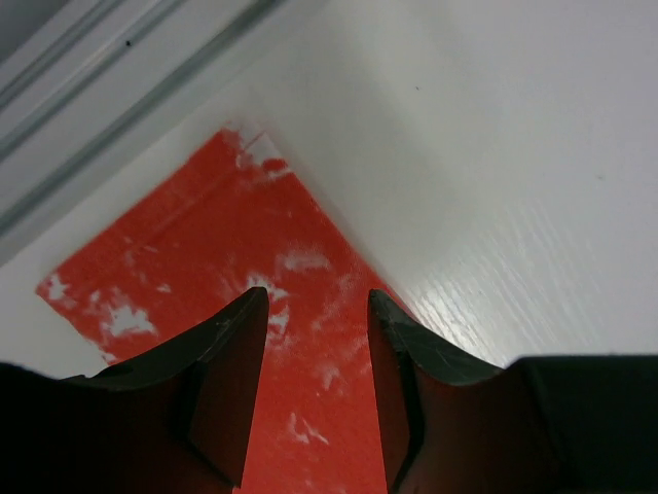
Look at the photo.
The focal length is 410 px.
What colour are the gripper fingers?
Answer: The gripper fingers are black.
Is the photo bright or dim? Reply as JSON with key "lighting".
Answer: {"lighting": "dim"}
please estimate depth for the spot at <154, 218>
Answer: 19.7 cm.
Would moving the gripper 3 cm in its pointing direction leave it still before the spot at <194, 257>? (Y/N)
Answer: Y.
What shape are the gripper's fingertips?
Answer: The fingertips taper to narrow, blunt ends.
